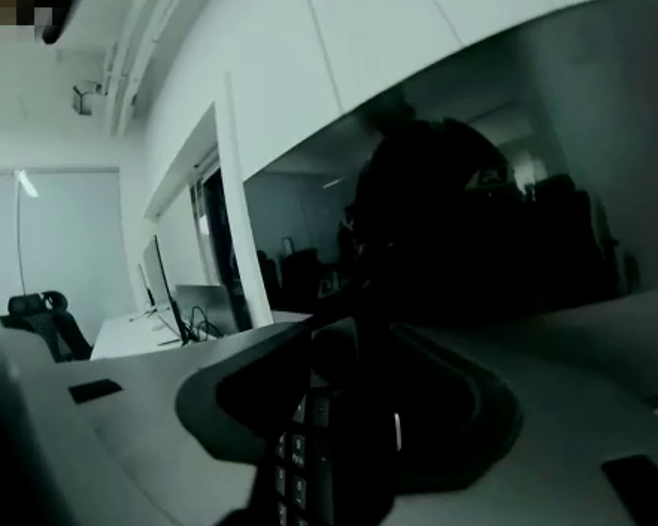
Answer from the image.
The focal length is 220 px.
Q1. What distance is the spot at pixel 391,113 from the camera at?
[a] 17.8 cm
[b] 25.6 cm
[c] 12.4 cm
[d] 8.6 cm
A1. a

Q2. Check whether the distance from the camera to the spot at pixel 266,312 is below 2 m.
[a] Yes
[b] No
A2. a

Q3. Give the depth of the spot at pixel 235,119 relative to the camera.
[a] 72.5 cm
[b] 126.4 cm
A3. a

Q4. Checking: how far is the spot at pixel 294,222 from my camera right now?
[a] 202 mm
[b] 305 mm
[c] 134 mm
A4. b

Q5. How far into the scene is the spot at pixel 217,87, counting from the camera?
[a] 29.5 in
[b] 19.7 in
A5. a

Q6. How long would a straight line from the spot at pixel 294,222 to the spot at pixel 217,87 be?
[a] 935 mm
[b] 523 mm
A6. a

